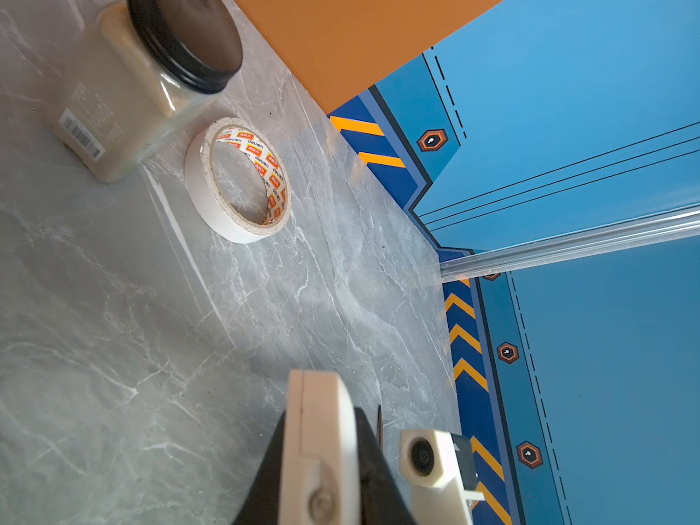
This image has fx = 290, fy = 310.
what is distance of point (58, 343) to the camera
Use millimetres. 130
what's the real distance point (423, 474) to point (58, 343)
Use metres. 0.227
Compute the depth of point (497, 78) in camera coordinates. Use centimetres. 39.5
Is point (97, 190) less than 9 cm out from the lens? No
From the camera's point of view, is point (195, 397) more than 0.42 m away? No
